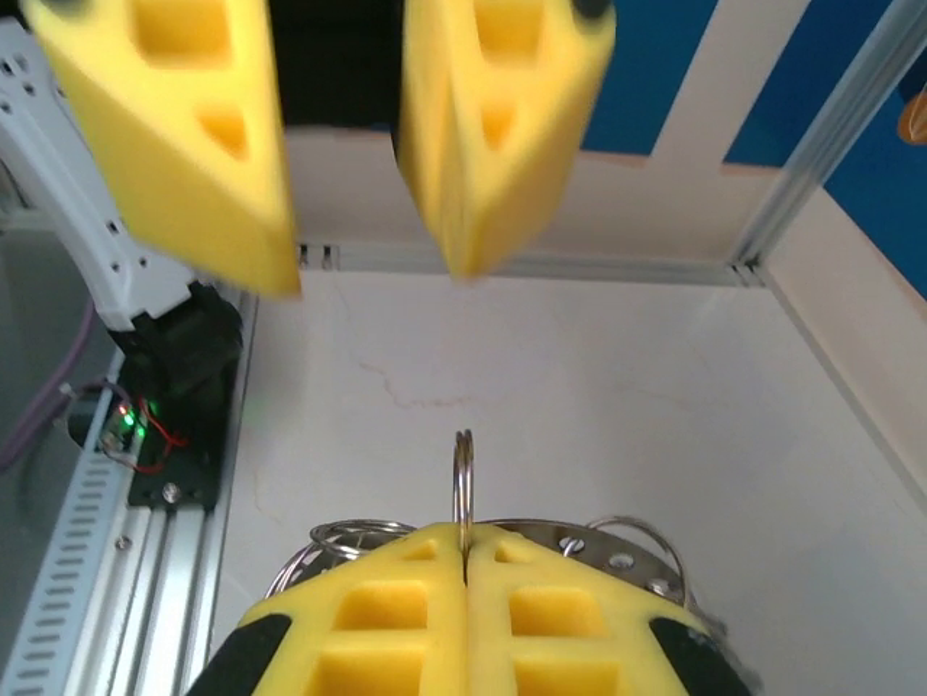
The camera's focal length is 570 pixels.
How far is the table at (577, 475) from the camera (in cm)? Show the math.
True span ≈ 70.4 cm
Opposite edges: (239, 447), (917, 505)
Apparent span = √((917 − 239)² + (505 − 447)²) = 680 px
Depth = focal length × true span ÷ apparent span = 570 × 70.4 ÷ 680 = 59.0 cm
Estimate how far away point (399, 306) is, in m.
0.68
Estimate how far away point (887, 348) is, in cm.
68.7
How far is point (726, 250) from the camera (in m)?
0.91
